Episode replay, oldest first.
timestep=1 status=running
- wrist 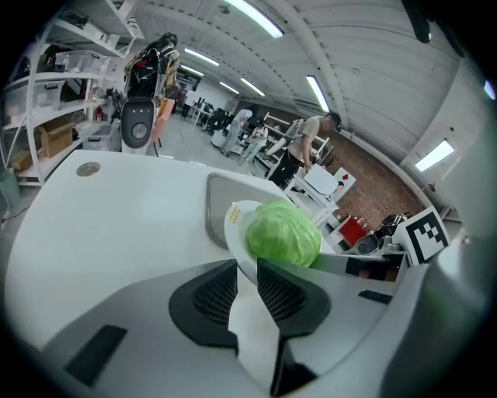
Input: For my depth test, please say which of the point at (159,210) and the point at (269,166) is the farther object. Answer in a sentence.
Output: As for the point at (159,210) and the point at (269,166), the farther away is the point at (269,166).
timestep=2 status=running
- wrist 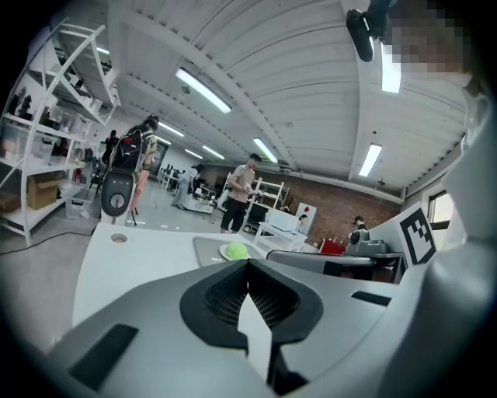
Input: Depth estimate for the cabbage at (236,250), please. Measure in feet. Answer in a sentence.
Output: The cabbage at (236,250) lies at roughly 1.6 feet from the camera.
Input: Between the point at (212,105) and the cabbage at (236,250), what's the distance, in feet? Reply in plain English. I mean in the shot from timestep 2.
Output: Straight-line distance, the point at (212,105) to the cabbage at (236,250): 10.8 feet.
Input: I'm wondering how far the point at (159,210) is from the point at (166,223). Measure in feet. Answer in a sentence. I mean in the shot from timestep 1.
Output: The direct distance between the point at (166,223) and the point at (159,210) works out to 0.1 feet.
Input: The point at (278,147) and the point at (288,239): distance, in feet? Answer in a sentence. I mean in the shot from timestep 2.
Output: The point at (278,147) and the point at (288,239) sit about 8.6 feet from each other.
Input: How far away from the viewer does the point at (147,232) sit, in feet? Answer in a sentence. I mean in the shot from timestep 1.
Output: The camera is separated from the point at (147,232) by 0.5 feet.
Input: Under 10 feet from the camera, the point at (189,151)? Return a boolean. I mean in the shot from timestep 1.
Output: True
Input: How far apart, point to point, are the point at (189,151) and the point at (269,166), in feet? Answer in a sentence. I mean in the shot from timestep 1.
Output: The distance of the point at (189,151) from the point at (269,166) is about 9.3 feet.
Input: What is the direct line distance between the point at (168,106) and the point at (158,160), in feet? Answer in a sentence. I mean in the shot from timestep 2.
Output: The vector from the point at (168,106) to the point at (158,160) has a length of 9.7 feet.
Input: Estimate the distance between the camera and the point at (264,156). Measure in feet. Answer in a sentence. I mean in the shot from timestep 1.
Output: From the lens, the point at (264,156) is about 14.8 feet away.
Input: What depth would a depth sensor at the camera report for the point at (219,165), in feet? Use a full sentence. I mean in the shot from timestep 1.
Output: The distance between the camera and the point at (219,165) comes out to 7.9 feet.
